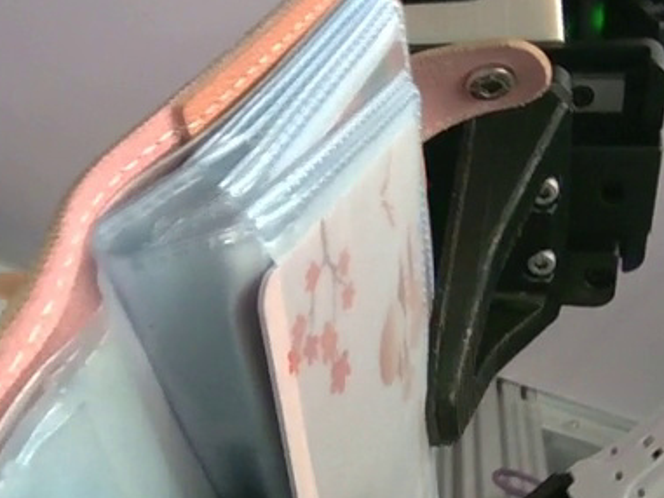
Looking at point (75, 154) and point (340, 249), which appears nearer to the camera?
point (340, 249)

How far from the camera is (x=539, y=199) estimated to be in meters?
0.172

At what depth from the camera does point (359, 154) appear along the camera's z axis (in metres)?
0.091

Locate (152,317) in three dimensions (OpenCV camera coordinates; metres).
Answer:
(-0.017, 0.007, 0.071)

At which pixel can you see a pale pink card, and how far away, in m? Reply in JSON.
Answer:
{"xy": [351, 392], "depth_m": 0.095}

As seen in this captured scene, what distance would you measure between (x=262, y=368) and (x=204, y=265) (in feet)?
0.042

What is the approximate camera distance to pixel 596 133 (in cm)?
18.9

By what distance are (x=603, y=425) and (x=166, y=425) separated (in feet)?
2.756

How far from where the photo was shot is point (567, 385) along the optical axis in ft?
2.763

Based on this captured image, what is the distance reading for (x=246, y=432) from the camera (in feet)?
0.258

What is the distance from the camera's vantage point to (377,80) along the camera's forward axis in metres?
0.100

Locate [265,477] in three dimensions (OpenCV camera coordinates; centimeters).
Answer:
(-0.7, 2.5, 8.2)

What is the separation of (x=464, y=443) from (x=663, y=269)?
0.269 metres

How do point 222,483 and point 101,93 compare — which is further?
point 101,93

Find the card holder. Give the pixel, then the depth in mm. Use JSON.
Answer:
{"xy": [135, 173], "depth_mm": 73}

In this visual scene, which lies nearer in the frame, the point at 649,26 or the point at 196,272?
the point at 196,272

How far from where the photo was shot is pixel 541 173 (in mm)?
162

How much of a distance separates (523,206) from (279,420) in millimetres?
96

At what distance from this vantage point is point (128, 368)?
71mm
